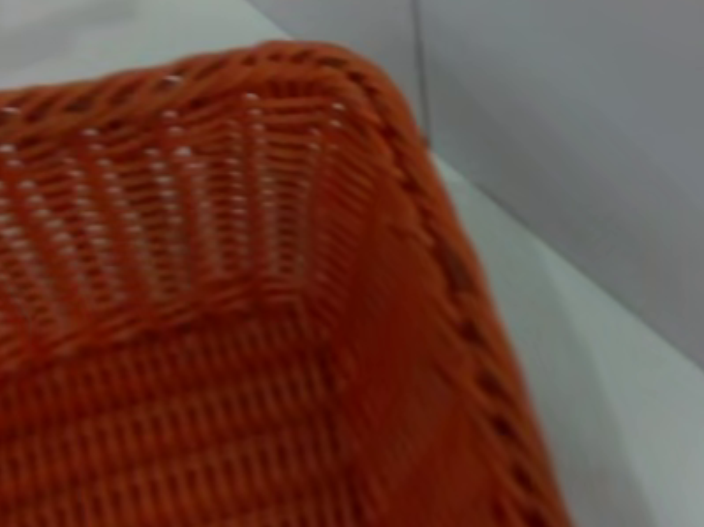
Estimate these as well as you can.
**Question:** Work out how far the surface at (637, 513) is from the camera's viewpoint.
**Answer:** 12.3 inches

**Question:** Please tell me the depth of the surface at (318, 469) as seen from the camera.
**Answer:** 12.5 inches

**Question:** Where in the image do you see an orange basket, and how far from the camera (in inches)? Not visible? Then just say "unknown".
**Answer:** (207, 455), 12.7 inches

